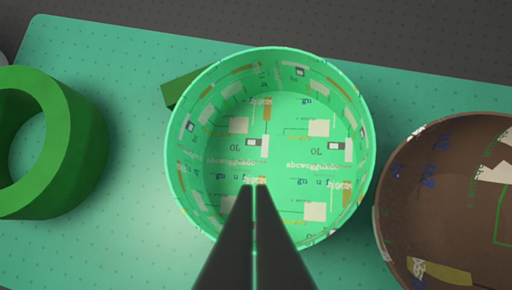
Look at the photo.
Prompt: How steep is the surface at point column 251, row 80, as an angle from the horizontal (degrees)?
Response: About 89 deg

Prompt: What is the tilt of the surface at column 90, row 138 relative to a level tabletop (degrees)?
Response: About 90 deg

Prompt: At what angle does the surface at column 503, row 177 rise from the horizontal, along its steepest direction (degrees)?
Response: About 46 deg

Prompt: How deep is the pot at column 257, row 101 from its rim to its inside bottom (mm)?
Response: About 64 millimeters

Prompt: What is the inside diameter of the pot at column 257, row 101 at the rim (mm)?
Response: About 116 millimeters

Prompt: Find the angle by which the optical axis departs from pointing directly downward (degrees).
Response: About 16 deg

